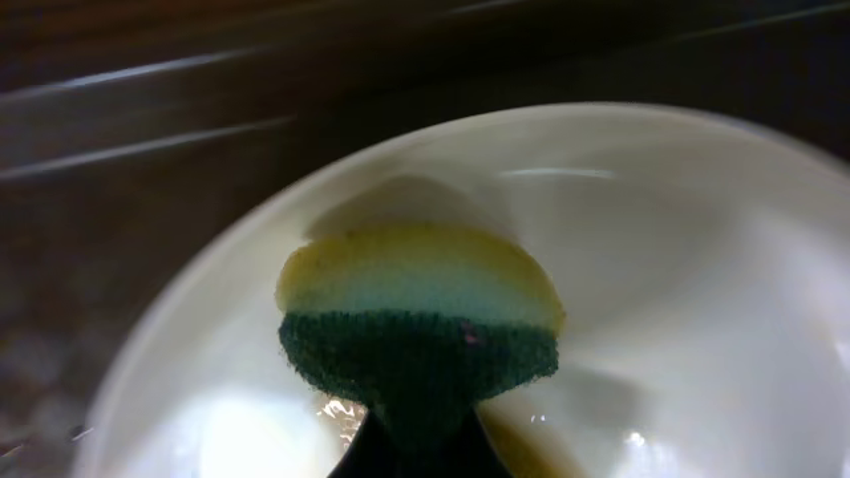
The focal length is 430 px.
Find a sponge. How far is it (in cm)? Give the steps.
Position in the image: (420, 306)
Edges: (361, 230), (472, 403)
Size in the image = √((472 − 361)² + (403 − 230)²) = 206 px
Actual size ≈ 3.9 cm
Depth = focal length × actual size / size in the image = 430 × 3.9 / 206 = 8.1 cm
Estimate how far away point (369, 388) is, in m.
0.077
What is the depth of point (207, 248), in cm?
9.0
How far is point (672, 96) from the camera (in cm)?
8.8
